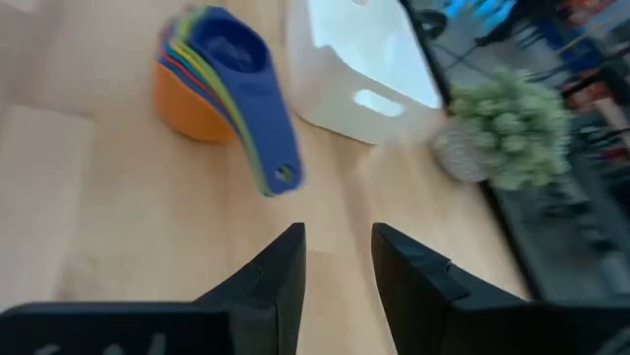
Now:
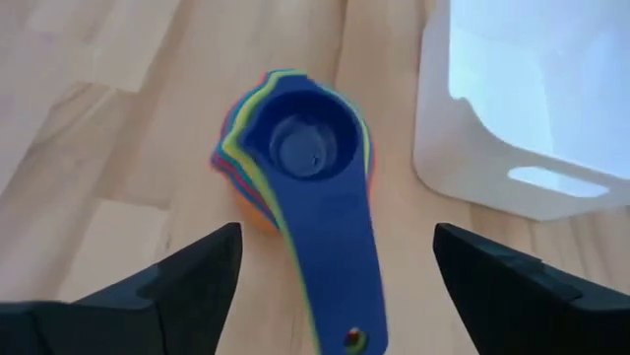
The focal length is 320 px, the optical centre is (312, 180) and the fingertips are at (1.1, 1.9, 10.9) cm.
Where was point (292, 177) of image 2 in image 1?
[231, 71]
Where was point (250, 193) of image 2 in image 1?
[197, 83]
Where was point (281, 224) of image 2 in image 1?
[228, 102]
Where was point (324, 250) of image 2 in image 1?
[261, 118]
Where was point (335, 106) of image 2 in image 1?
[249, 34]
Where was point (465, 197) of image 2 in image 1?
[326, 126]
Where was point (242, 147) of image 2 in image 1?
[190, 46]
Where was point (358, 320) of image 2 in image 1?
[285, 159]
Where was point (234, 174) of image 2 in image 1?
[181, 68]
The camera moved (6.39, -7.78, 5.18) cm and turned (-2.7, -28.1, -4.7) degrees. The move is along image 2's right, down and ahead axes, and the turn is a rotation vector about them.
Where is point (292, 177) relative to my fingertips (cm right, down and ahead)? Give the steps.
Same point in image 1: (231, 71)
Lens distortion: small
Without the rotation = (231, 71) rotated by (2.7, 28.1, 4.7) degrees = (401, 53)
Parallax in y = 53 - 177 = -124 px
Pixels from centre = 53 - 180 = -127 px
Depth = (focal length * move down - pixels from centre * move ahead) / parallax = (320 * (-7.78) - (-127) * 5.18) / (-124) = (-2489.6 - (-657.86)) / (-124) = -1831.74 / (-124) = 14.8 cm
Right of the camera = (x - centre x) * depth / focal length = (292 - 312) * 14.8 / 320 = -0.9 cm
Down from the camera = (y - centre y) * depth / focal length = (177 - 180) * 14.8 / 320 = -0.1 cm
Offset = (right, down, depth) - fingertips = (-0.9, -0.1, 14.8) - (1.1, 1.9, 10.9) = (-2.0, -2.0, 3.9) cm
Between the fingers? no
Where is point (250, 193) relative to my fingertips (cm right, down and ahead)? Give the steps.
Same point in image 1: (197, 83)
Lens distortion: small
Without the rotation = (197, 83) rotated by (2.7, 28.1, 4.7) degrees = (367, 68)
Parallax in y = 68 - 193 = -125 px
Pixels from centre = 68 - 180 = -112 px
Depth = (focal length * move down - pixels from centre * move ahead) / parallax = (320 * (-7.78) - (-112) * 5.18) / (-125) = (-2489.6 - (-580.16)) / (-125) = -1909.44 / (-125) = 15.3 cm
Right of the camera = (x - centre x) * depth / focal length = (250 - 312) * 15.3 / 320 = -3.0 cm
Down from the camera = (y - centre y) * depth / focal length = (193 - 180) * 15.3 / 320 = 0.6 cm
Offset = (right, down, depth) - fingertips = (-3.0, 0.6, 15.3) - (1.1, 1.9, 10.9) = (-4.1, -1.3, 4.4) cm
Between the fingers? no
